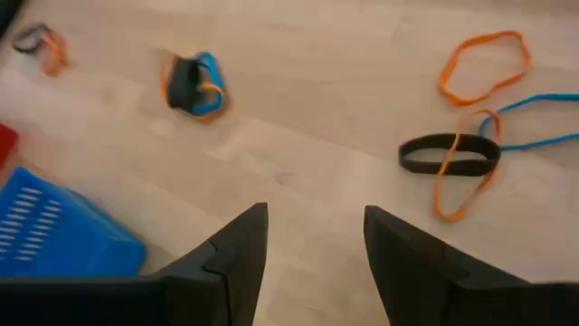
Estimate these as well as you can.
is the blue basket located at (x=63, y=240) within 5.5 inches of the gripper fingertips, measured straight-line? no
Would you say the blue basket located at (x=63, y=240) is farther from the viewer than the black strip located at (x=469, y=167), or closer to the viewer? farther
The black strip located at (x=469, y=167) stays put; if you carried the blue basket located at (x=63, y=240) there, would you move it right or left across the image? right
Which way, up or down in the image, would the blue basket located at (x=63, y=240) have to slide to end up at the black strip located at (x=469, y=167)? up
